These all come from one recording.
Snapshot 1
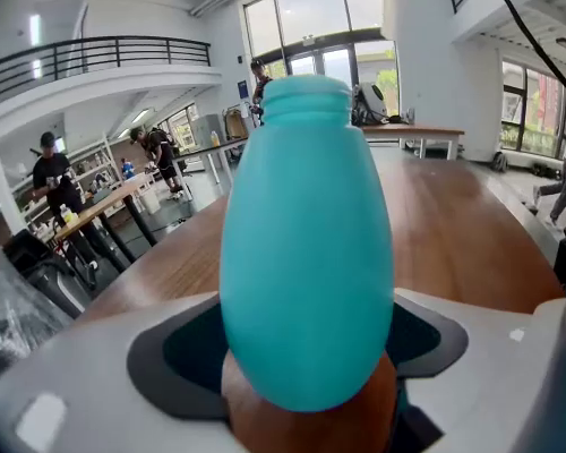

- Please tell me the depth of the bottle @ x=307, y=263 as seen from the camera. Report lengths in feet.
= 0.2
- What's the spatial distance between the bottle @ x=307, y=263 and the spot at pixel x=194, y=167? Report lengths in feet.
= 19.1
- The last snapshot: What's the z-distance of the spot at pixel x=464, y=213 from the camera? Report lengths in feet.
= 0.6
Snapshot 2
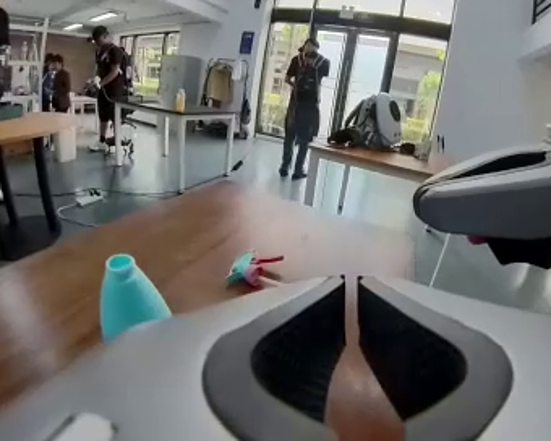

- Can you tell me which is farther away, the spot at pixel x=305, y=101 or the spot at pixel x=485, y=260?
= spot at pixel x=305, y=101
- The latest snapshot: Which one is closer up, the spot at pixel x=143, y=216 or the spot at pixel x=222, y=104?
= spot at pixel x=143, y=216
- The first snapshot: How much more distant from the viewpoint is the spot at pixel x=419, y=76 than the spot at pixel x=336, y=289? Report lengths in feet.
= 5.7
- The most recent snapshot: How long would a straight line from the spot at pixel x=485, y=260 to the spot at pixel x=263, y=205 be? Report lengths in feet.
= 6.7
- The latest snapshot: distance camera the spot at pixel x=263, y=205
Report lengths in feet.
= 2.2
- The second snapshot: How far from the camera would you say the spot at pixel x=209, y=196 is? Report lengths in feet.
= 2.2
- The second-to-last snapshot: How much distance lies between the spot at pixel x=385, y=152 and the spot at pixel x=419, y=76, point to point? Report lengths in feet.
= 5.4
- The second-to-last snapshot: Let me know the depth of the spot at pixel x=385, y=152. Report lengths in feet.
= 9.2
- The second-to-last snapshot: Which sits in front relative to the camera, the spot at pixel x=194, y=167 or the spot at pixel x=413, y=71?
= spot at pixel x=413, y=71
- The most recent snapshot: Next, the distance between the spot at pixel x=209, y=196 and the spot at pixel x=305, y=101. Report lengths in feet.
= 7.3
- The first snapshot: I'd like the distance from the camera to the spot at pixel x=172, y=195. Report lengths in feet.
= 9.5
